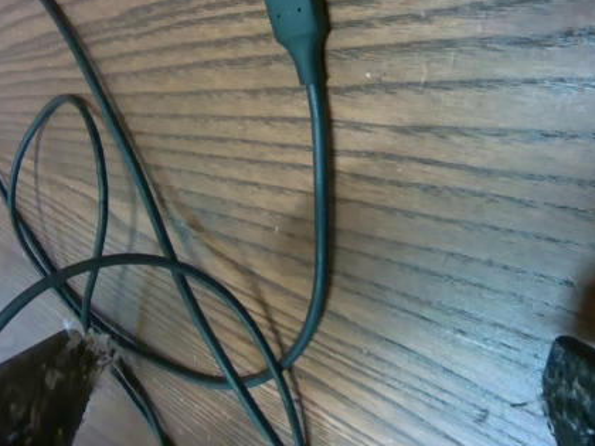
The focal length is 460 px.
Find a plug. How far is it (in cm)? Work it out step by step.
Position in the image: (298, 0)
Opposite edges: (268, 15), (323, 1)
Size in the image = √((323 - 268)² + (15 - 1)²) = 57 px
True size ≈ 1.4 cm
Depth = focal length × true size / size in the image = 460 × 1.4 / 57 = 11.3 cm
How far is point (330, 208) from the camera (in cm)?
13.3
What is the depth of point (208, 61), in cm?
14.5
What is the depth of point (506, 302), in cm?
10.9
